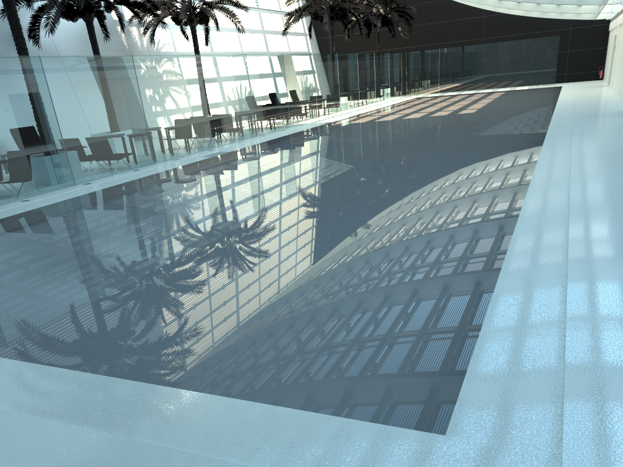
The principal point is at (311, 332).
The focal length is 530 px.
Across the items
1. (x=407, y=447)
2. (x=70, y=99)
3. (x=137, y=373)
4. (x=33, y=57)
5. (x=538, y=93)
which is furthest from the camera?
(x=538, y=93)

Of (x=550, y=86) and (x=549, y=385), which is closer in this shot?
(x=549, y=385)

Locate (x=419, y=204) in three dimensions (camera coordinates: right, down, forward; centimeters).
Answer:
(155, -183, 760)

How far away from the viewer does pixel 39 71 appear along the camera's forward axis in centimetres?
1101

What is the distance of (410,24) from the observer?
32.9 meters

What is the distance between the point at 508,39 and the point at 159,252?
3511cm

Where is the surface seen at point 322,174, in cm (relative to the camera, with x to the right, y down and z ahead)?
(23, -316, 1066)

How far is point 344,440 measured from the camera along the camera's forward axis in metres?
2.84

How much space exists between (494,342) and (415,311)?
0.78 meters

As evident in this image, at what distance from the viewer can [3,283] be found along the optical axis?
5980 mm

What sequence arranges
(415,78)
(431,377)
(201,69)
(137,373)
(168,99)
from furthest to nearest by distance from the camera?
1. (415,78)
2. (201,69)
3. (168,99)
4. (137,373)
5. (431,377)

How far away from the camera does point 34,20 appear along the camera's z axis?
52.8 ft

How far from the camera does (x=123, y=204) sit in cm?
975

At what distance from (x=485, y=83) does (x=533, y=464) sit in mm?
36833

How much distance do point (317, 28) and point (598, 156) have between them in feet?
112

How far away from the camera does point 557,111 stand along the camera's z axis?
58.4ft

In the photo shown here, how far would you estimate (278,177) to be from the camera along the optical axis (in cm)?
1081

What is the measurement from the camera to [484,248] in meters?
5.57

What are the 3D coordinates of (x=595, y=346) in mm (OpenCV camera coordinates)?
(1842, 92, 3434)

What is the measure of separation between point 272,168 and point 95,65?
15.8 ft

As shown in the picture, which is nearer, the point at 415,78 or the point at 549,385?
the point at 549,385

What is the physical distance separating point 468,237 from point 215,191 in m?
5.64
